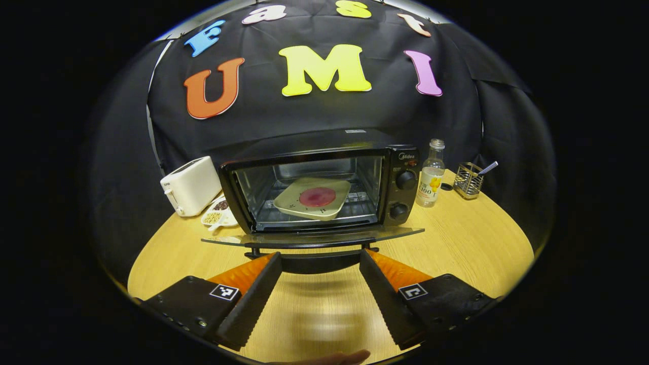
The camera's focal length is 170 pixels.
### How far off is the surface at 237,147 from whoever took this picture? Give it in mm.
563 mm from the camera.

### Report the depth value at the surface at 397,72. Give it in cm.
About 43.6 cm from the camera.

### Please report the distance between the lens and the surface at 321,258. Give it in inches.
It's about 5.3 in away.

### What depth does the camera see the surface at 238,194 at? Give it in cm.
Maybe 25.2 cm.

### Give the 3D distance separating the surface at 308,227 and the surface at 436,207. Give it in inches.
roughly 12.8 in

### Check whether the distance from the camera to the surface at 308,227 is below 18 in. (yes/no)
Yes.

